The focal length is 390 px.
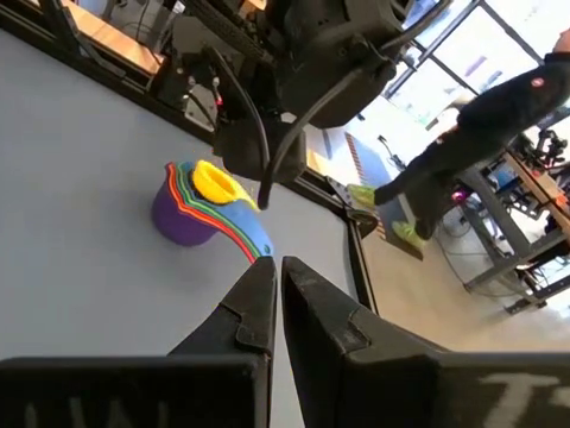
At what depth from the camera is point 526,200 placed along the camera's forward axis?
3.682m

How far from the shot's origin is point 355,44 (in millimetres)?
218

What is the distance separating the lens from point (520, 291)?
10.933 feet

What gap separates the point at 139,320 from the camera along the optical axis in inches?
13.18

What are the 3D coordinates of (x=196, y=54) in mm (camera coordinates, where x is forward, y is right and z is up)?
(285, -66, 119)

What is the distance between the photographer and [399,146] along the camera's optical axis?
4385 mm

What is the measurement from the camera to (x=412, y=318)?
7.746 feet

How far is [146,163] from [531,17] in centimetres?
542.6

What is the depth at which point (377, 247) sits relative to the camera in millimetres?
2659

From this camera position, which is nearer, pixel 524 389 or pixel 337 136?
pixel 524 389

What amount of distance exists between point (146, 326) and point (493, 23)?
541.4 centimetres

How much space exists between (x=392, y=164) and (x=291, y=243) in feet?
12.172

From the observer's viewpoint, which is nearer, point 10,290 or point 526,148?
point 10,290

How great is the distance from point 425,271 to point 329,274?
2.540 meters

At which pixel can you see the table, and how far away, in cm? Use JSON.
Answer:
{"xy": [50, 250], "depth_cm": 32.2}

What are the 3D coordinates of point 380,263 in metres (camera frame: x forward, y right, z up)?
(2.545, 0.603, -0.314)

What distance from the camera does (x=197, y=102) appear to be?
1.922 feet

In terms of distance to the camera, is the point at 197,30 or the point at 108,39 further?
the point at 108,39
